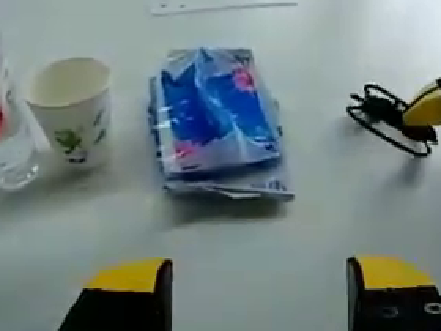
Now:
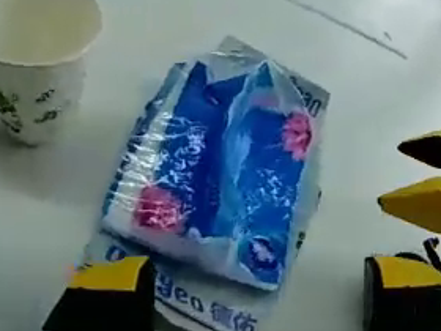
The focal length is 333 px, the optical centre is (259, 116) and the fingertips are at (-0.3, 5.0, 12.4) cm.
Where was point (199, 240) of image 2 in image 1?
[221, 152]
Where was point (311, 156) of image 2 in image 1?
[259, 87]
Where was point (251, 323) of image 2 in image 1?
[280, 184]
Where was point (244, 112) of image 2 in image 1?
[205, 81]
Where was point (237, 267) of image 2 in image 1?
[250, 153]
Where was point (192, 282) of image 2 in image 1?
[231, 179]
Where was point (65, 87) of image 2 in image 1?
[106, 109]
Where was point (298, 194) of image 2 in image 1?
[263, 108]
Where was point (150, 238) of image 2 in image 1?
[194, 164]
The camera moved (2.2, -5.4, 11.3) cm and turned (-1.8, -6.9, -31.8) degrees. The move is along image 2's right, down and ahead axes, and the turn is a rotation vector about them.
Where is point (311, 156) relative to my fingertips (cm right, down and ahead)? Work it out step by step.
In image 1: (259, 87)
Lens distortion: small
With the camera's turn undone = (259, 87) rotated by (1.8, 6.9, 31.8) degrees = (316, 92)
Shift in y = 92 - 156 = -64 px
Pixels from centre = 92 - 116 = -24 px
Depth = (focal length * move down - pixels from centre * move ahead) / shift = (333 * (-5.4) - (-24) * 11.3) / (-64) = (-1798.2 - (-271.2)) / (-64) = -1527 / (-64) = 23.9 cm
Right of the camera = (x - centre x) * depth / focal length = (311 - 259) * 23.9 / 333 = 3.7 cm
Down from the camera = (y - centre y) * depth / focal length = (156 - 116) * 23.9 / 333 = 2.9 cm
From the fingertips = (right, down, depth) - fingertips = (3.7, 2.9, 23.9) - (-0.3, 5.0, 12.4) = (4.0, -2.1, 11.5) cm
Between the fingers? no
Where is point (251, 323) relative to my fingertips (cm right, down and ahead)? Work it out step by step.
In image 1: (280, 184)
Lens distortion: too large to triangulate
Depth: about 15.2 cm
Right of the camera: about -0.4 cm
Down from the camera: about 11.0 cm
From the fingertips = (right, down, depth) - fingertips = (-0.4, 11.0, 15.2) - (-0.3, 5.0, 12.4) = (-0.1, 6.0, 2.8) cm
Between the fingers? no
